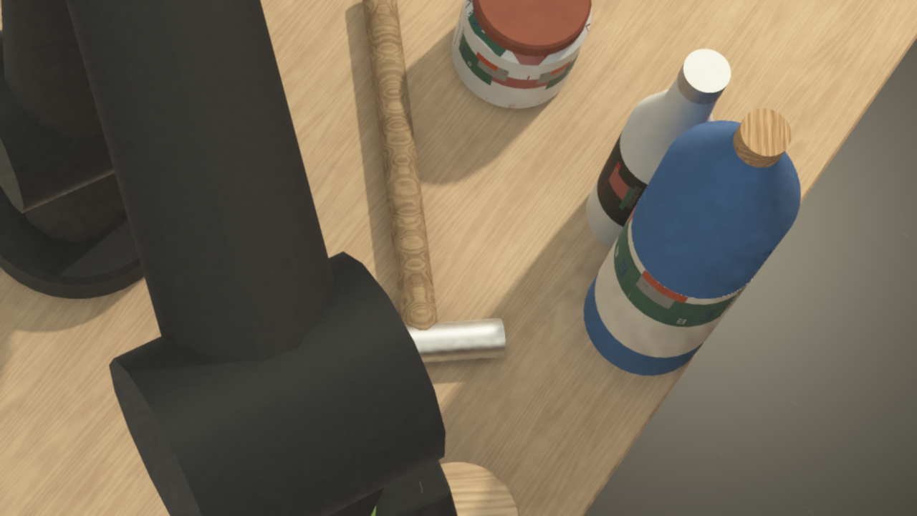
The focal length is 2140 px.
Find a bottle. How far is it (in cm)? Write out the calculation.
Pixel: (693, 242)
Endpoints: (636, 204), (756, 273)
Apparent span = sqrt((756 - 636)^2 + (273 - 204)^2) = 138 px
True span: about 8.6 cm
Distance = focal length * true span / apparent span = 2140 * 8.6 / 138 = 133.4 cm
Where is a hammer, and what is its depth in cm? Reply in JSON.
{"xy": [410, 205], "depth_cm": 148.6}
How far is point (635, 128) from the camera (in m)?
1.395
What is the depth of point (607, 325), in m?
1.453
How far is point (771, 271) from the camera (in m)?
2.229
